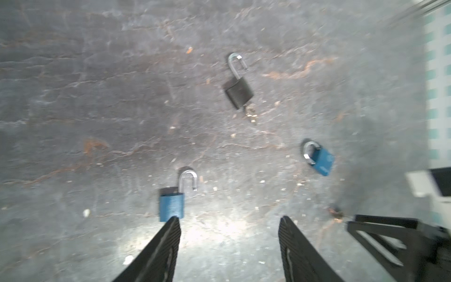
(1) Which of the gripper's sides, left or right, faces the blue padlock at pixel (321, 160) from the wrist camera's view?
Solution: right
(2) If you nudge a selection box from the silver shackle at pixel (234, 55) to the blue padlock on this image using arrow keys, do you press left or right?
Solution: right
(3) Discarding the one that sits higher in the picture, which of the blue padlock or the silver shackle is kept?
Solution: the blue padlock
